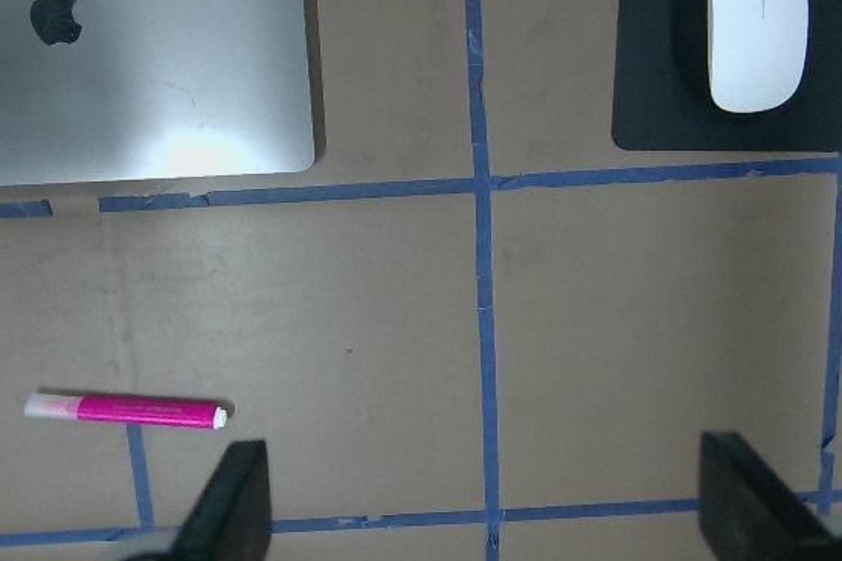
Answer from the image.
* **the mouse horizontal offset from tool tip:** right: 0.18 m
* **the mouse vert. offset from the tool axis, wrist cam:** up: 0.13 m
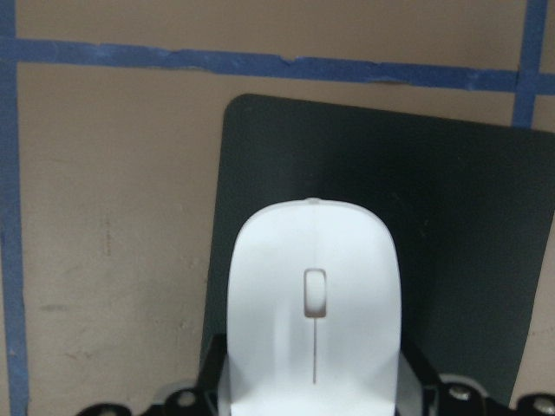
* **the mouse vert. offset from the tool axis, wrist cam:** up: 0.03 m
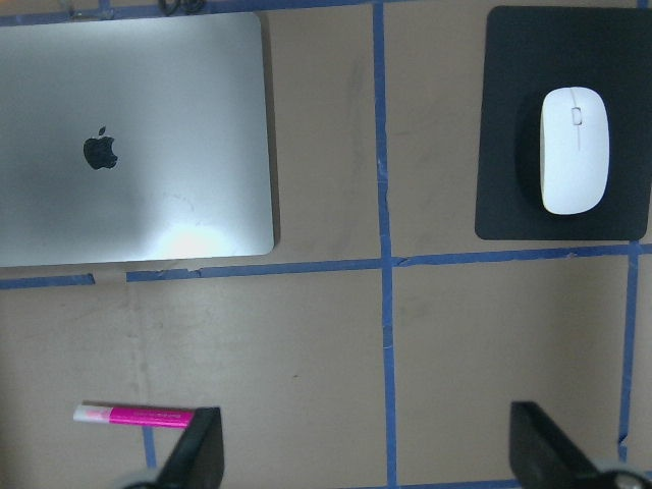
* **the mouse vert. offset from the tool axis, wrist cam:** up: 0.12 m
